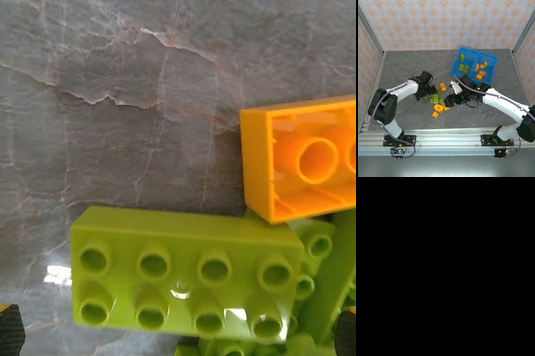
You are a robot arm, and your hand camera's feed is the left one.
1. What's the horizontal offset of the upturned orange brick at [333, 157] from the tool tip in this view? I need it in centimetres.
For the upturned orange brick at [333, 157]: 4.3 centimetres to the right.
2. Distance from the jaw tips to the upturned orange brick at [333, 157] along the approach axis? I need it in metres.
Close to 0.020 metres.
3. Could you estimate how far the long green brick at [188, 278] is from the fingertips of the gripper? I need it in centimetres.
Distance is 1.4 centimetres.
